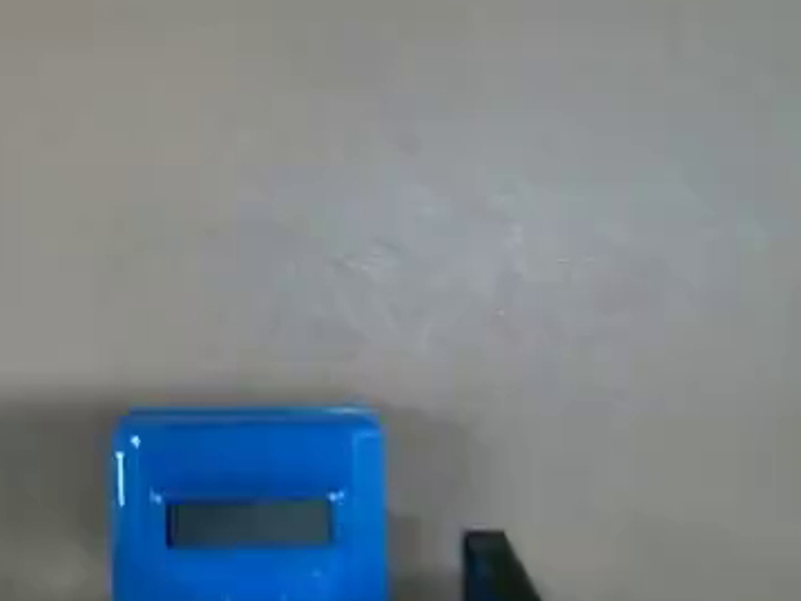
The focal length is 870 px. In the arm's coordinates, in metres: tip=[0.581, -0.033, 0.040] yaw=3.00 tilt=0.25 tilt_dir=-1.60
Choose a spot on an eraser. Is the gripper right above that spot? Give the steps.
Eraser: at (253, 595)
Spot straight below the gripper: (227, 543)
Gap right in the image ≈ 0.005 m
Gap up in the image ≈ -0.008 m
Image right, in the arm's axes = (cos(yaw), sin(yaw)) = (cos(3.00), sin(3.00)) = (-0.990, 0.141)
Image up, in the arm's axes = (-sin(yaw), cos(yaw)) = (-0.141, -0.990)
Move = gap right * image right + gap up * image up = 0.005 * (-0.990, 0.141) + (-0.008) * (-0.141, -0.990) = (-0.004, 0.009) m
Target = tip + move = (0.581, -0.033) + (-0.004, 0.009) = (0.577, -0.024) m
Distance to move = sqrt((-0.004)^2 + 0.009^2) = 0.010 m
Lined up (within 0.02 m)? 0.010 < 0.02, so yes
